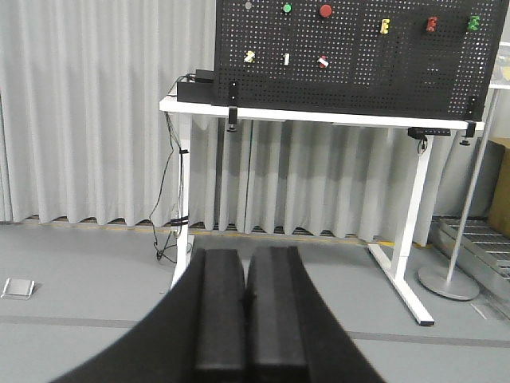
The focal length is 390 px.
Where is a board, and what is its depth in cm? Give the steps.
Position in the image: (351, 71)
Edge pixels: (215, 45), (494, 61)
Size in the image = √((494 − 215)² + (61 − 45)²) = 279 px
Physical size ≈ 97.8 cm
Depth = focal length × physical size / size in the image = 390 × 97.8 / 279 = 136.7 cm
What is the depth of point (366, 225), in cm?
229.6
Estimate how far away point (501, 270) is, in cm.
180.8
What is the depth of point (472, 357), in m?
1.48
